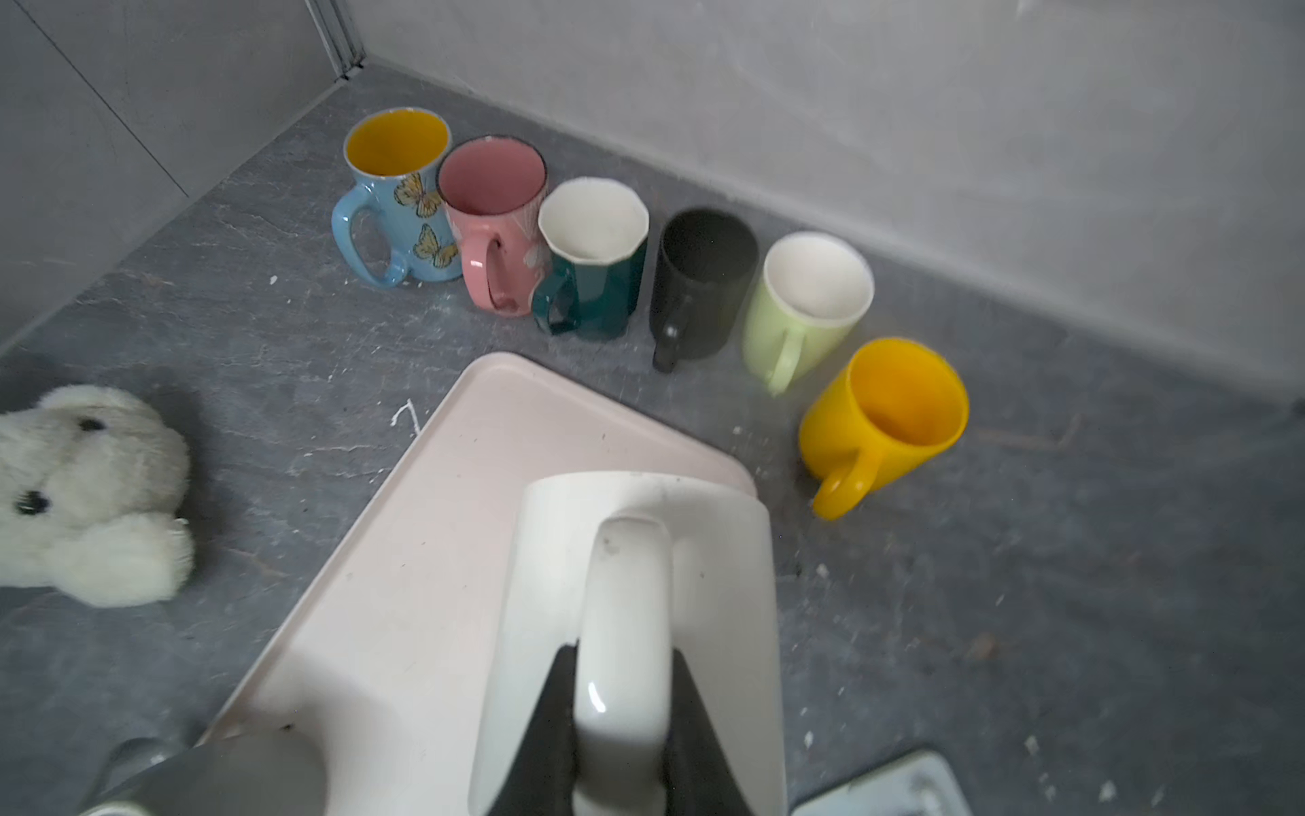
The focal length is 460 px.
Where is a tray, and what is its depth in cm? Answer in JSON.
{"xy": [369, 672], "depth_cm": 30.9}
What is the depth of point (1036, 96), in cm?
38.0
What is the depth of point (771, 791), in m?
0.102
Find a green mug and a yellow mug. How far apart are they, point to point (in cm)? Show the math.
Green mug: pixel (591, 213), depth ≈ 37.7 cm
Yellow mug: pixel (890, 415), depth ≈ 35.9 cm
Difference in the image plane ≈ 28.3 cm
Depth difference = 37.7 − 35.9 = 1.8 cm
Distance = √(difference in the image plane² + depth difference²) = √(28.3² + 1.8²) = 28.4 cm
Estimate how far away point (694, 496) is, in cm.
11.7
